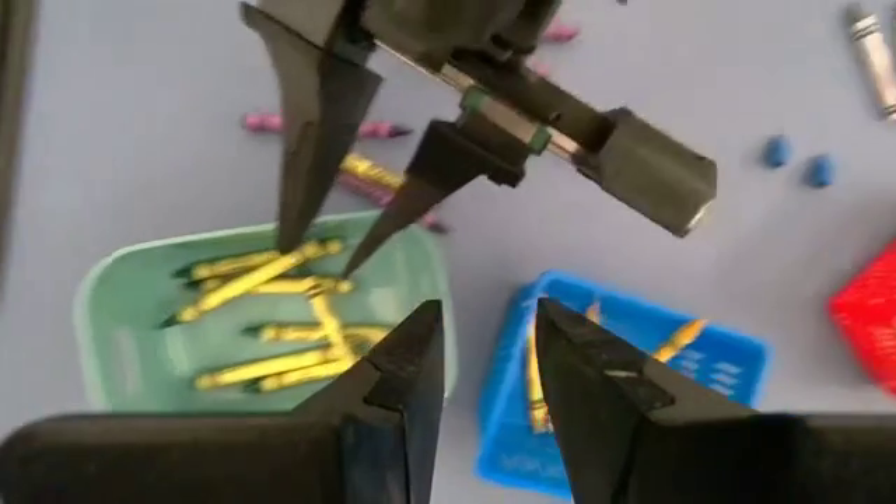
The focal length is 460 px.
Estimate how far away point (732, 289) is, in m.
0.32
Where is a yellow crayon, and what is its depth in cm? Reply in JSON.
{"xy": [262, 368], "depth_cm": 25.3}
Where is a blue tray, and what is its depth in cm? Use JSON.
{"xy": [725, 357], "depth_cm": 27.8}
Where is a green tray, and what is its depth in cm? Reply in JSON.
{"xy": [144, 359], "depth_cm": 22.5}
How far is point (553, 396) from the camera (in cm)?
9.4
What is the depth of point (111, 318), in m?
0.20
